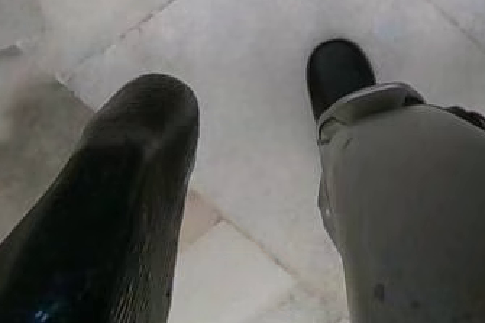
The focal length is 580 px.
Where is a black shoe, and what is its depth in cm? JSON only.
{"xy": [338, 64], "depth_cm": 57.2}
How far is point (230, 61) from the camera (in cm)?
59.6
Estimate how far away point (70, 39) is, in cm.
60.0
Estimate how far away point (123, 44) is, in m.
0.60
